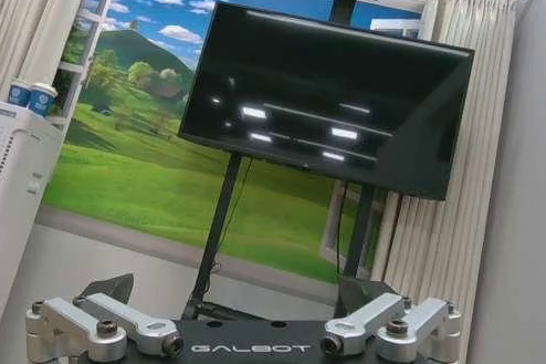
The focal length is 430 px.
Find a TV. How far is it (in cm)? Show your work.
Position in the image: (325, 97)
Endpoints: (196, 74), (458, 126)
Size in pixels = sqrt((458 - 196)^2 + (126 - 74)^2) = 267 px
Actual size: about 93.7 cm
Depth = focal length * actual size / size in pixels = 430 * 93.7 / 267 = 150.9 cm
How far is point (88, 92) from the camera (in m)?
1.885
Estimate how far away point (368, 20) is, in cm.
185.6
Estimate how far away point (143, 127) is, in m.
1.841
